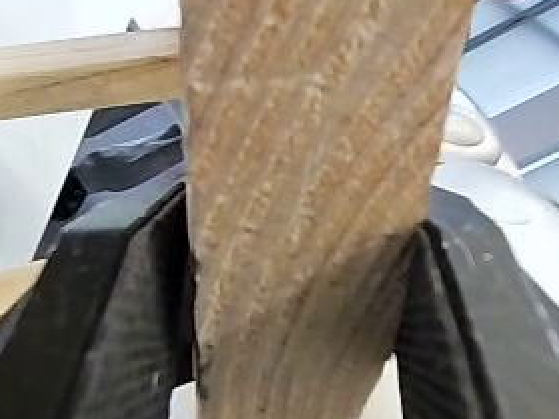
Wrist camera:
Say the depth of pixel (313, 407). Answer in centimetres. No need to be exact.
9
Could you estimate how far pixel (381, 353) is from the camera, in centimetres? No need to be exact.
8
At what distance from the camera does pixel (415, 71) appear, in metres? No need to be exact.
0.06
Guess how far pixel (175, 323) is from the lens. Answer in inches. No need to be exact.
3
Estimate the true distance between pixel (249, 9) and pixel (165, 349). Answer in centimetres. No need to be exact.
4
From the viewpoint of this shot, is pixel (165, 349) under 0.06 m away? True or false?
false
